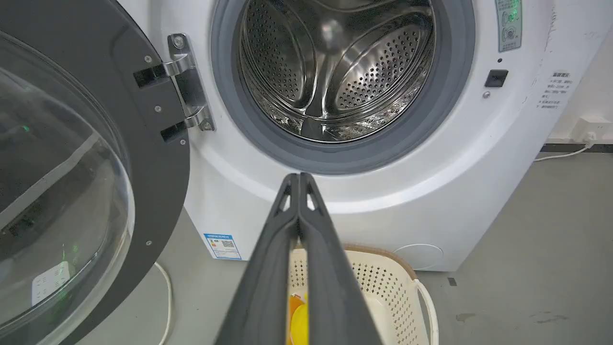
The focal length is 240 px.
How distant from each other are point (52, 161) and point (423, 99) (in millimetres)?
460

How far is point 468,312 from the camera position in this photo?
502 millimetres

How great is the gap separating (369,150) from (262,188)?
0.691 ft

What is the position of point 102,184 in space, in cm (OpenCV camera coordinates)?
(-22.9, 1.9, 26.2)

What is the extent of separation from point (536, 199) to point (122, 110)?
1.076 metres

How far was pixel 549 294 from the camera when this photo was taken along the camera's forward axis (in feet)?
1.663

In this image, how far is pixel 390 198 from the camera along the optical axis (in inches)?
16.77

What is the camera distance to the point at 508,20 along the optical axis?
24.9cm

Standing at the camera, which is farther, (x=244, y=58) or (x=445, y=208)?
(x=445, y=208)

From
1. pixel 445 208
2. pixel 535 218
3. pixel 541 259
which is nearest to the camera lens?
pixel 445 208

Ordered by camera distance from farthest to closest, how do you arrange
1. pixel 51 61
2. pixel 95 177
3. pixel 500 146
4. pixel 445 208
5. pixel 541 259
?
pixel 541 259, pixel 445 208, pixel 500 146, pixel 95 177, pixel 51 61

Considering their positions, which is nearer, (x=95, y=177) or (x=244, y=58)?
(x=95, y=177)

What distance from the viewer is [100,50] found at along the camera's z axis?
22.4cm

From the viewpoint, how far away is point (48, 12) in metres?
0.187

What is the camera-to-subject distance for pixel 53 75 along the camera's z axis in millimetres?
206

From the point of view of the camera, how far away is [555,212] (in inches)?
26.48

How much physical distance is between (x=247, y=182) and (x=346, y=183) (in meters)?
0.182

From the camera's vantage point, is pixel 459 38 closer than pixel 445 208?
Yes

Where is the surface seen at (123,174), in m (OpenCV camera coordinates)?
(-0.177, 0.007, 0.228)

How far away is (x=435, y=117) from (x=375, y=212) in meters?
0.198

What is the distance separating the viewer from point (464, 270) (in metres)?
0.575

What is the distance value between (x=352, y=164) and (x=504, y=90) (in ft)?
0.750

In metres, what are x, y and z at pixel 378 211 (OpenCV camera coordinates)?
(0.140, 0.083, 0.432)
